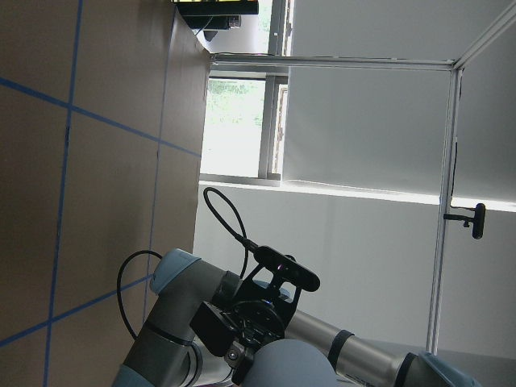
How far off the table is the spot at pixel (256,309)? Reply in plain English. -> It's 40.9 centimeters up.
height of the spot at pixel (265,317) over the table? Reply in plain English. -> Its height is 42.0 centimeters.
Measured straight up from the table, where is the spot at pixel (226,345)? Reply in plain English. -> Its height is 39.8 centimeters.
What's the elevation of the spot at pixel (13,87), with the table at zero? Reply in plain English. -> It's 0.0 centimeters up.
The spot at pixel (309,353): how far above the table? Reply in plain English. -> Its height is 47.1 centimeters.
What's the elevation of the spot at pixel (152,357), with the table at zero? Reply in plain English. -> It's 26.6 centimeters up.
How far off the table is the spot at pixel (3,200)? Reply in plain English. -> Its height is 0.0 centimeters.
